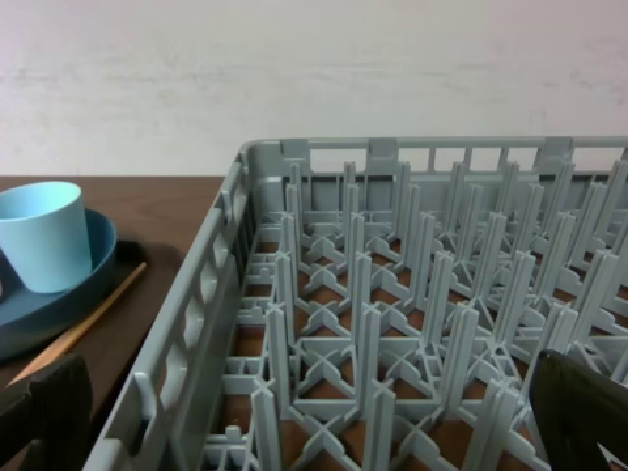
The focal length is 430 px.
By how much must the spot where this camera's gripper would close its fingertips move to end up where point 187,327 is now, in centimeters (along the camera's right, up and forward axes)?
(-7.3, -1.9, 15.0)

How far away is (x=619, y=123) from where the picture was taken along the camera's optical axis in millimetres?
554

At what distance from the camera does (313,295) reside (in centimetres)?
38.8

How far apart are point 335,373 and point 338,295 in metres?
0.10

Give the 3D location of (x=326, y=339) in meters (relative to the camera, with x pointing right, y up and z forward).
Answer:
(0.009, -0.077, 0.316)

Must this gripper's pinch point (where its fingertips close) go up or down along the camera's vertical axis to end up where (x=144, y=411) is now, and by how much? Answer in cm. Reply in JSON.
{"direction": "down", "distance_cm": 4.0}

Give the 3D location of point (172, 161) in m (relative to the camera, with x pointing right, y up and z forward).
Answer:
(-0.208, 0.108, 0.621)

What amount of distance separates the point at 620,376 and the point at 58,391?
322mm

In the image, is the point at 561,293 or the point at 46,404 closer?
the point at 46,404

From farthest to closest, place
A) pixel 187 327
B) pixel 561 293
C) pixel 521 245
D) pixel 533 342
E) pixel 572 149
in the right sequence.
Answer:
pixel 572 149 > pixel 521 245 > pixel 561 293 > pixel 533 342 > pixel 187 327

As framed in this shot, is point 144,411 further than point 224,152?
No

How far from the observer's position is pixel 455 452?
25.2cm

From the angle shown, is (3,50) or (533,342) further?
(3,50)

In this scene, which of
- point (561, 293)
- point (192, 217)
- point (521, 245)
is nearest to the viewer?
point (561, 293)

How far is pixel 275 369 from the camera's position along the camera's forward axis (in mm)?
257

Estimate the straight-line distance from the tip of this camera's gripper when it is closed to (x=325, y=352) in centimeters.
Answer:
22.7

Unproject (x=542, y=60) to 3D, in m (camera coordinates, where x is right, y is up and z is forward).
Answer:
(0.286, 0.219, 0.526)

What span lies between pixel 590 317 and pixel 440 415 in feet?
0.45

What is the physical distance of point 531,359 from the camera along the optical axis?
29.9cm

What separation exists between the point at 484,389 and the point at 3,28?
2.255ft

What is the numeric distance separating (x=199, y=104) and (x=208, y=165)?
0.09m

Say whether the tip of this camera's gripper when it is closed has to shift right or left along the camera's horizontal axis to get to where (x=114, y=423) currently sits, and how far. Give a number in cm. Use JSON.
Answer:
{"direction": "left", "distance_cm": 7.5}

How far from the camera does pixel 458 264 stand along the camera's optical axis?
1.290ft

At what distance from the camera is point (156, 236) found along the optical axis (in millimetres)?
482

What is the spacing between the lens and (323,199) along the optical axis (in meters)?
0.49

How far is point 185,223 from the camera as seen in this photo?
50.5 cm

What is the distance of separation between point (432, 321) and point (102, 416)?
23.4 cm
